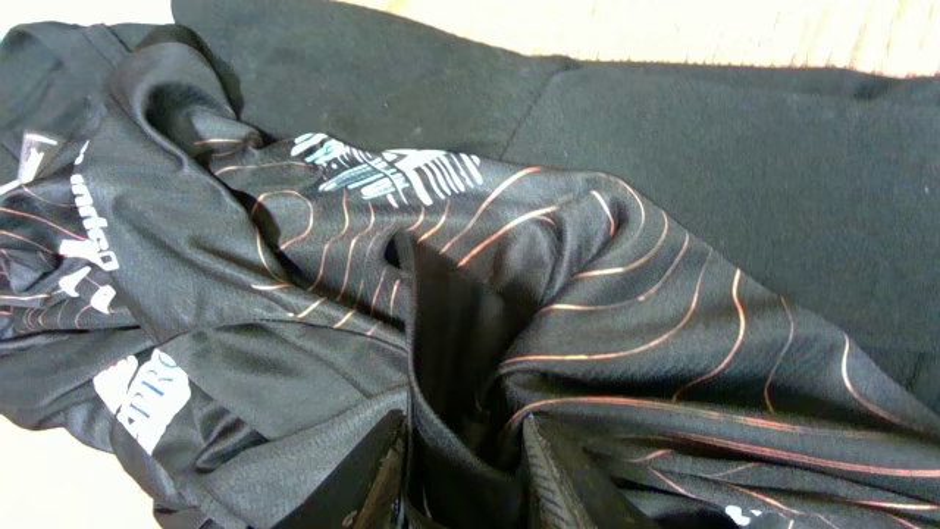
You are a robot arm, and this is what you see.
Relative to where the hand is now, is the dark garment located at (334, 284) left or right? Left for the dark garment located at (334, 284).
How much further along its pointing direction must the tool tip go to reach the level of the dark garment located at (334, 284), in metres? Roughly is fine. 0.07 metres from the fingertips.
